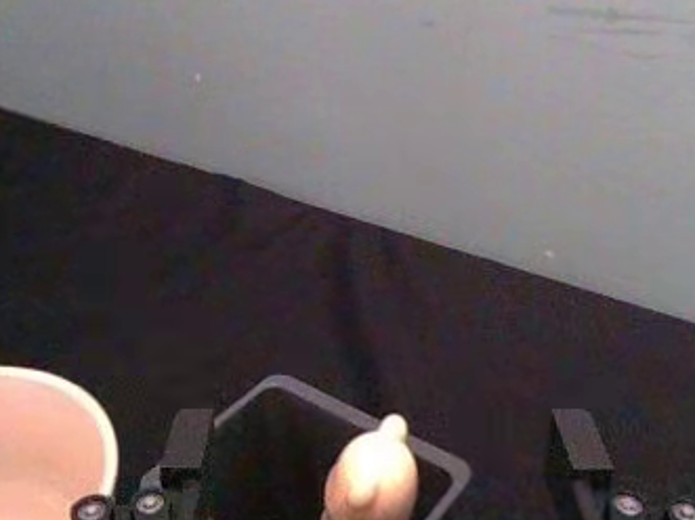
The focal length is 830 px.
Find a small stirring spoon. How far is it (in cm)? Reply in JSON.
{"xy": [368, 497], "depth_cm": 14.8}
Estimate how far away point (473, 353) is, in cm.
42.4
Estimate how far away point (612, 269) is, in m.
0.470
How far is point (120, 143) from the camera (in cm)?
71.5
